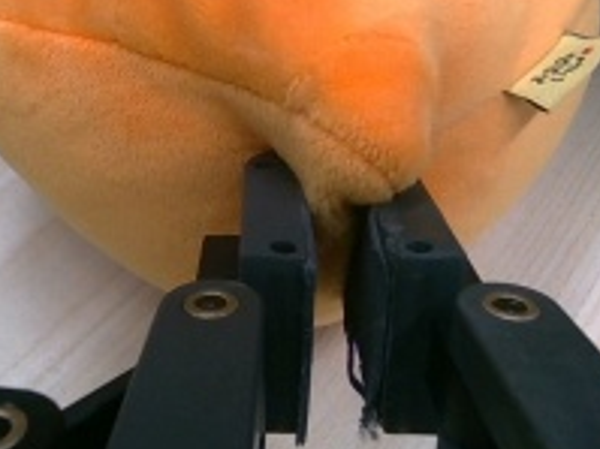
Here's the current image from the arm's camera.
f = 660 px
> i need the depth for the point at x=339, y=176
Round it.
That's 9 centimetres.
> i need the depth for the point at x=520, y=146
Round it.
That's 12 centimetres.
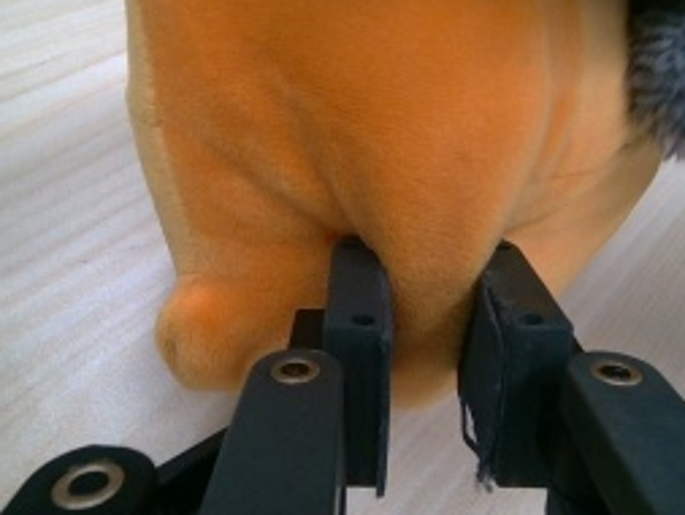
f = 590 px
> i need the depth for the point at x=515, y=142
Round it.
That's 8 centimetres.
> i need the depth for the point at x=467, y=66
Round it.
That's 9 centimetres.
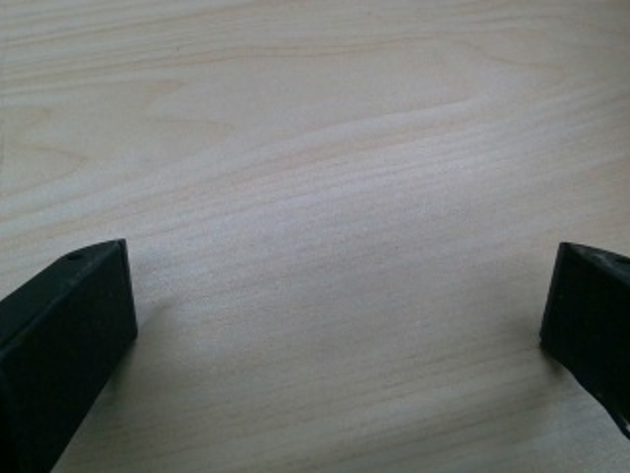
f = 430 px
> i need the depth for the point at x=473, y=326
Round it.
That's 10 centimetres.
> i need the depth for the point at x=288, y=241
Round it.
That's 11 centimetres.
